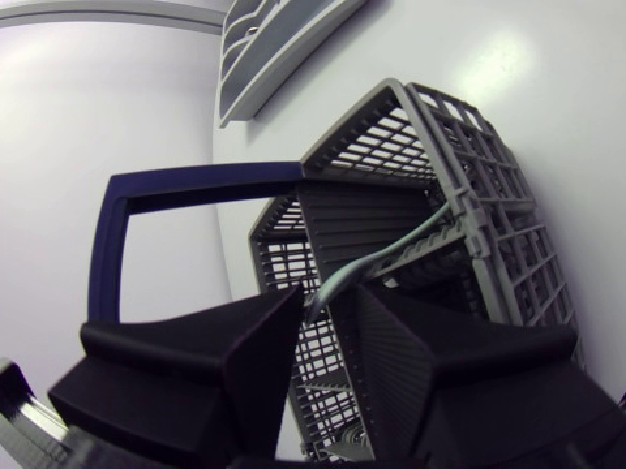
> Which one is more in the foreground, point (335, 108) or point (91, 189)?
point (335, 108)
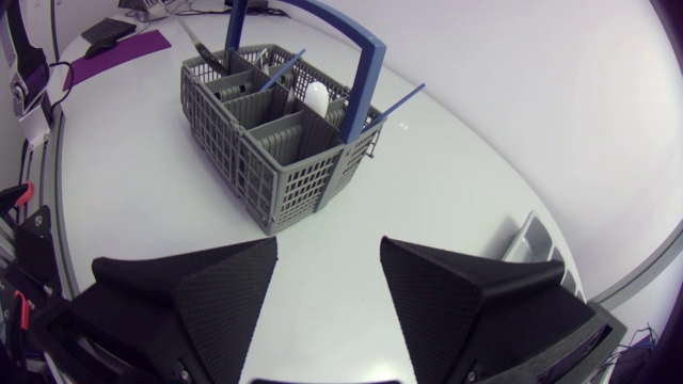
> Which one is more in the foreground, point (378, 227) or the basket at (303, 186)?
basket at (303, 186)
